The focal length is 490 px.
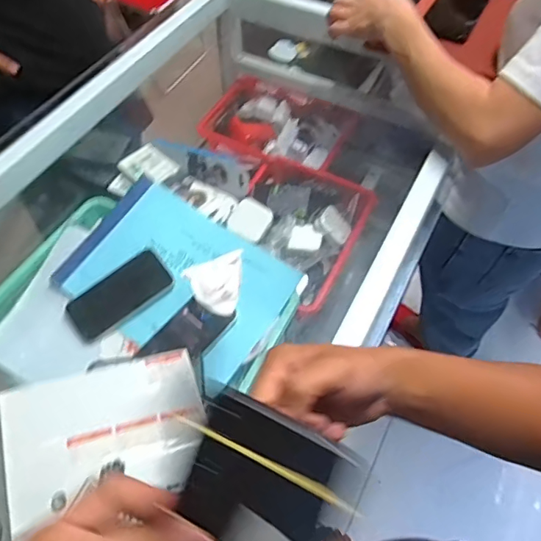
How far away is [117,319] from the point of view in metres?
0.69

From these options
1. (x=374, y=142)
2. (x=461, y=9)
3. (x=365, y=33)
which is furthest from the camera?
(x=374, y=142)

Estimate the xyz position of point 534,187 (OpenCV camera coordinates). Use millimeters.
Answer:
(391, -123, 723)

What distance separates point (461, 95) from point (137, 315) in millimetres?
500

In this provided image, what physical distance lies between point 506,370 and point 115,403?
425mm

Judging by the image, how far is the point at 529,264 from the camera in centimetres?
84.6

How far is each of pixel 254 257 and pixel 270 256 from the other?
24 mm

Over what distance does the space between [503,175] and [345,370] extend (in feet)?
1.76

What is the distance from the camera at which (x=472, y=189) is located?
794mm

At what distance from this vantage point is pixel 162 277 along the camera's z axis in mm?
711

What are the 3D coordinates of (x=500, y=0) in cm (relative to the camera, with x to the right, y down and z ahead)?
(35.7, -41.9, 75.8)

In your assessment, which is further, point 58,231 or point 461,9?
point 461,9

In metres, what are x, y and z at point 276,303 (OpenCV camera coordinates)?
(0.008, 0.047, 0.682)

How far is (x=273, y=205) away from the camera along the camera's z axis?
787 mm

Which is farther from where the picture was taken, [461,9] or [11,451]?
[461,9]

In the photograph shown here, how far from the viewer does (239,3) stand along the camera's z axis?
0.87 metres

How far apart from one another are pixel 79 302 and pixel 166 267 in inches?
5.13

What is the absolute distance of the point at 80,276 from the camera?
0.70 metres

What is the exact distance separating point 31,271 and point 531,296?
1545mm

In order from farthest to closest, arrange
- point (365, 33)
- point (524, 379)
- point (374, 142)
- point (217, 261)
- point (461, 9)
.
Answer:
point (374, 142) > point (461, 9) > point (365, 33) > point (217, 261) > point (524, 379)

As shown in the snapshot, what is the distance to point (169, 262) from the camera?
71.4 cm

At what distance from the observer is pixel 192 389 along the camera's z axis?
1.991 ft
